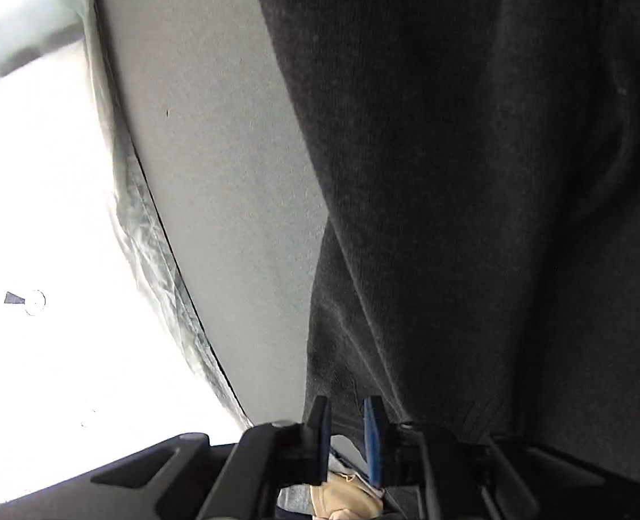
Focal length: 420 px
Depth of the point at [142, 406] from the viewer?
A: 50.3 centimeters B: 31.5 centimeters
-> A
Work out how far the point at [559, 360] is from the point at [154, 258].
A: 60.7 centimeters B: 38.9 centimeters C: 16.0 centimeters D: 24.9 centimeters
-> B
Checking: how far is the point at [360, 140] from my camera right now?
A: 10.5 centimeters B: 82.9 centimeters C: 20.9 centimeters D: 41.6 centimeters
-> A
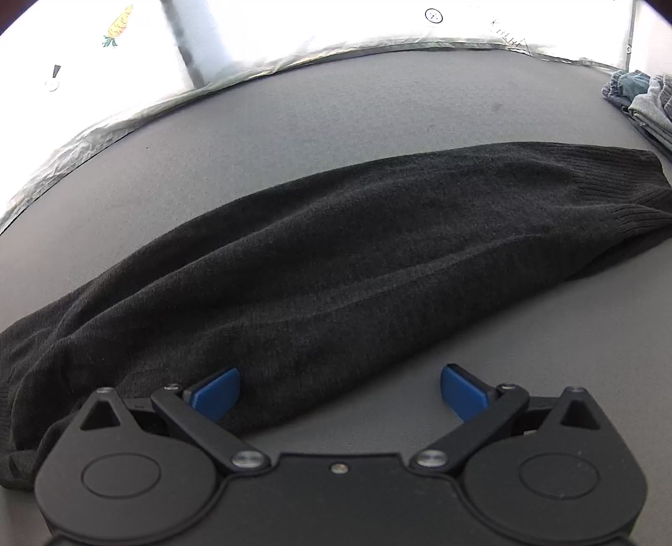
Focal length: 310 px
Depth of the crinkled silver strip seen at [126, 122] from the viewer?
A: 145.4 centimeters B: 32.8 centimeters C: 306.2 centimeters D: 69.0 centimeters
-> B
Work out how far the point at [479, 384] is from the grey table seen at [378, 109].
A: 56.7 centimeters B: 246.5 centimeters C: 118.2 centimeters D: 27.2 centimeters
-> D
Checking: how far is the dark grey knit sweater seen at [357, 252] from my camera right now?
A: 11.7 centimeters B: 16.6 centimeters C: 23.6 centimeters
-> B
